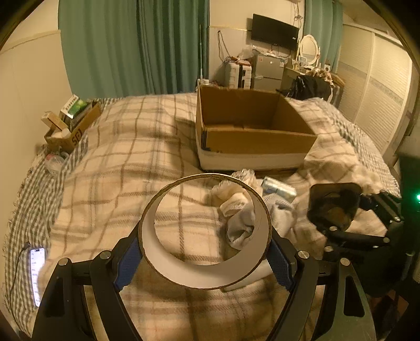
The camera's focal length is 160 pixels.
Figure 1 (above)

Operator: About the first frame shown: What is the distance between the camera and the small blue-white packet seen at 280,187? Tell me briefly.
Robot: Roughly 0.206 metres.
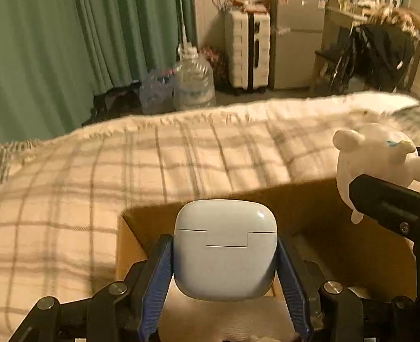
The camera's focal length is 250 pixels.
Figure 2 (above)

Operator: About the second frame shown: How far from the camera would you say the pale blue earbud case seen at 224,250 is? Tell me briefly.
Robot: The pale blue earbud case seen at 224,250 sits about 0.104 metres away.
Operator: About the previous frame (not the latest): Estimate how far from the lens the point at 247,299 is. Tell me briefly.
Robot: The depth is 0.127 metres.
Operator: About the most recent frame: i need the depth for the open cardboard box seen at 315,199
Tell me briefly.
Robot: Roughly 0.210 metres from the viewpoint.
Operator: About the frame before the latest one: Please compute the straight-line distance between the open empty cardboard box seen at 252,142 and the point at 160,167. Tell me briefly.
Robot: My estimate is 0.150 metres.
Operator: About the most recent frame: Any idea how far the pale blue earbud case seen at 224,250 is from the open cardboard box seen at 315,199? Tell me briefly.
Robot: 0.139 metres or so.
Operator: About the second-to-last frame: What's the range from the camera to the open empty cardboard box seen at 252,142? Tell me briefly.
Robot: Somewhere near 0.243 metres.
